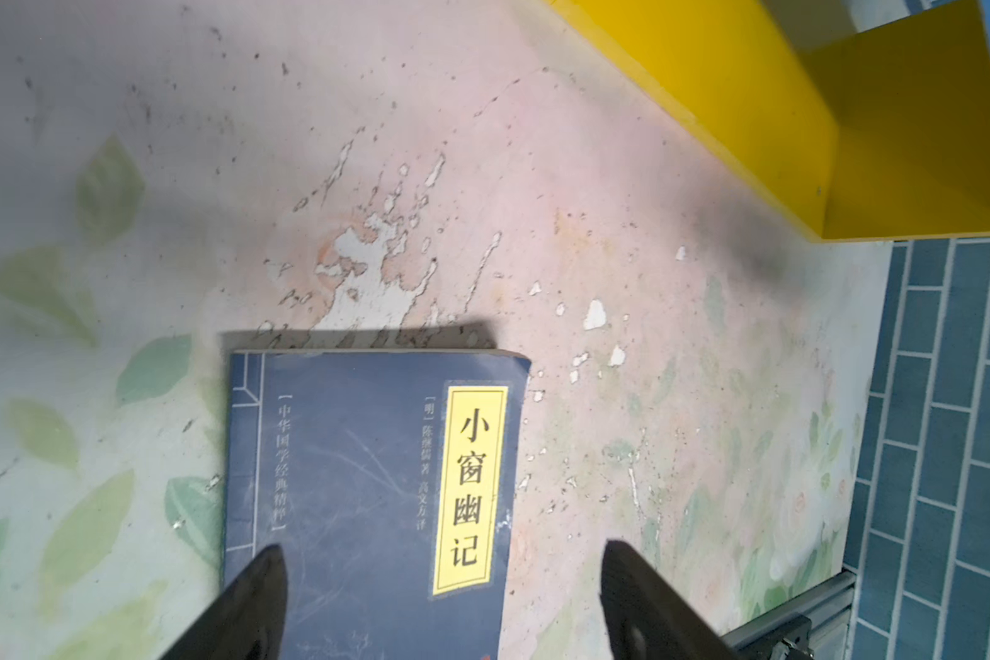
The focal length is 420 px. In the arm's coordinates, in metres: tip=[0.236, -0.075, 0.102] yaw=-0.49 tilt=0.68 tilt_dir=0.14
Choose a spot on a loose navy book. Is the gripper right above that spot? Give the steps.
Loose navy book: at (364, 493)
Spot straight below the gripper: (320, 445)
Offset right in the picture ≈ 0.017 m
Offset up in the picture ≈ -0.021 m
Picture right, in the arm's axes = (cos(yaw), sin(yaw)) = (cos(-0.49), sin(-0.49)) = (0.882, -0.471)
Picture up, in the arm's axes = (-sin(yaw), cos(yaw)) = (0.471, 0.882)
Move = offset right × picture right + offset up × picture up = 0.017 × (0.882, -0.471) + (-0.021) × (0.471, 0.882) = (0.005, -0.027) m
New position = tip + move = (0.236, -0.075) + (0.005, -0.027) = (0.241, -0.102) m
Distance to move = √(0.005² + (-0.027)²) = 0.027 m
Lined up (within 0.02 m)? 0.027 ≥ 0.02, so no
